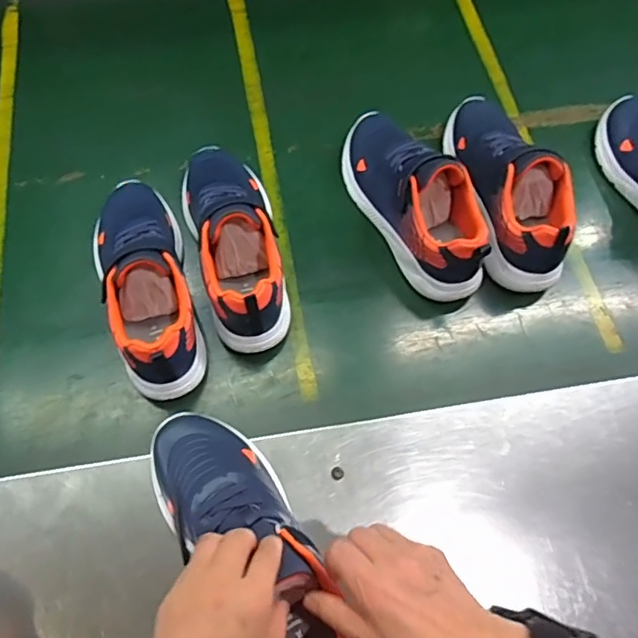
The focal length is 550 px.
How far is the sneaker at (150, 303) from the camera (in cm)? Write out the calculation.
Edges: (124, 180), (172, 400)
Actual size parallel to the image plane ≈ 24.6 cm
Size in pixels = √((172 - 124)² + (400 - 180)²) = 225 px
Distance from the camera = focal length · actual size / size in pixels = 550 · 24.6 / 225 = 60.1 cm
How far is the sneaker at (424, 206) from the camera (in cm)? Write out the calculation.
Edges: (361, 115), (478, 288)
Actual size parallel to the image plane ≈ 24.8 cm
Size in pixels = √((478 - 361)² + (288 - 115)²) = 209 px
Distance from the camera = focal length · actual size / size in pixels = 550 · 24.8 / 209 = 65.3 cm
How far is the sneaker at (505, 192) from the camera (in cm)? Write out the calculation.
Edges: (477, 95), (546, 290)
Actual size parallel to the image plane ≈ 24.7 cm
Size in pixels = √((546 - 477)² + (290 - 95)²) = 207 px
Distance from the camera = focal length · actual size / size in pixels = 550 · 24.7 / 207 = 65.6 cm
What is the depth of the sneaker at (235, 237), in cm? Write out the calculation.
Edges: (206, 146), (266, 351)
Actual size parallel to the image plane ≈ 24.3 cm
Size in pixels = √((266 - 206)² + (351 - 146)²) = 214 px
Distance from the camera = focal length · actual size / size in pixels = 550 · 24.3 / 214 = 62.5 cm
